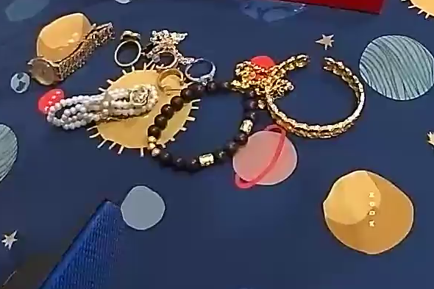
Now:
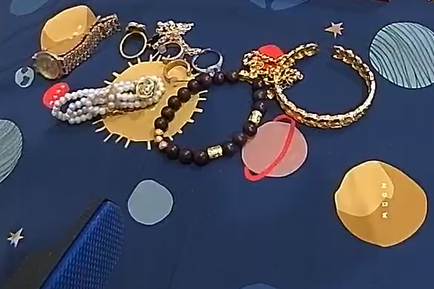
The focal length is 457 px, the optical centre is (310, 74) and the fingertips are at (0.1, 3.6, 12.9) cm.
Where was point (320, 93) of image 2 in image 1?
[310, 103]
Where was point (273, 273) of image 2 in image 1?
[261, 279]
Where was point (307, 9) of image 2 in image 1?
[299, 21]
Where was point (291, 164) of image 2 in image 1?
[281, 173]
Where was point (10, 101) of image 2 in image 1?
[6, 106]
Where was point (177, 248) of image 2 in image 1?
[168, 254]
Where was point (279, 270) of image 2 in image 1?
[267, 276]
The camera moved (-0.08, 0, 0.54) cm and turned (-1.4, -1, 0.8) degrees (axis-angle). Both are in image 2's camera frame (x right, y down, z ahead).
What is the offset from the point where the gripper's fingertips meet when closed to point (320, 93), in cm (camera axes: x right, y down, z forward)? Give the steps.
In image 1: (310, 103)
Lens distortion: small
Corrected for the turn = (310, 103) rotated by (1.4, 1, -0.8) degrees = (318, 92)
Parallax in x = 318 - 320 = -2 px, too small to triangulate
Depth ≈ 26.8 cm
Right of the camera = (x - centre x) * depth / focal length = (320 - 310) * 26.8 / 457 = 0.6 cm
Down from the camera = (y - centre y) * depth / focal length = (93 - 74) * 26.8 / 457 = 1.1 cm
Offset = (right, down, depth) - fingertips = (0.6, 1.1, 26.8) - (0.1, 3.6, 12.9) = (0.5, -2.5, 13.9) cm
Between the fingers? no
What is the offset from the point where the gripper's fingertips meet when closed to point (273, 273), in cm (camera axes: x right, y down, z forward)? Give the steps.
In image 1: (261, 279)
Lens distortion: too large to triangulate
Depth ≈ 19.8 cm
Right of the camera ≈ -1.7 cm
Down from the camera ≈ 9.3 cm
Offset = (right, down, depth) - fingertips = (-1.7, 9.3, 19.8) - (0.1, 3.6, 12.9) = (-1.8, 5.7, 6.9) cm
Between the fingers? no
